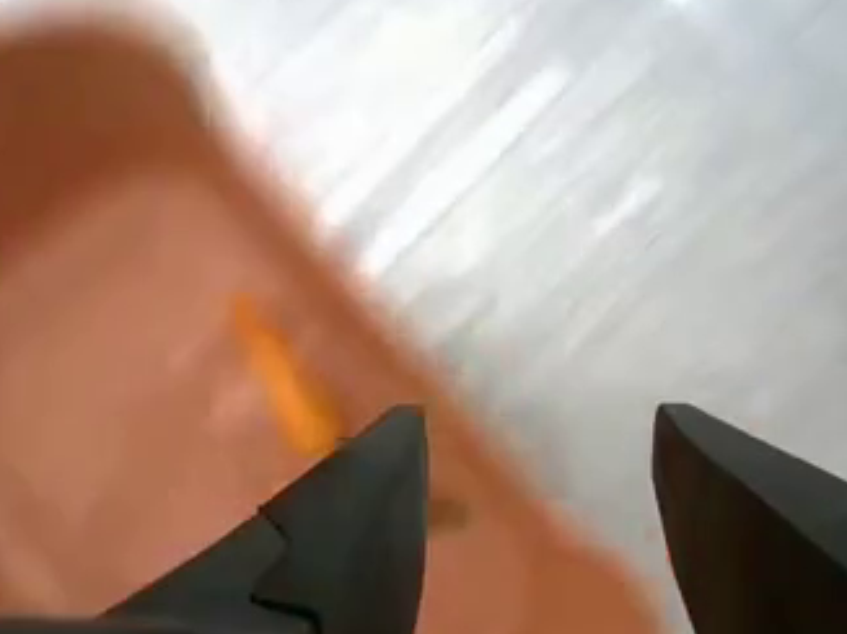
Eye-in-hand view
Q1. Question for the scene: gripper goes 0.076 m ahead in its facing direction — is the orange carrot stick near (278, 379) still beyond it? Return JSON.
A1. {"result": true}

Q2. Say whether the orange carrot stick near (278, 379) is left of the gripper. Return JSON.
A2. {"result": true}

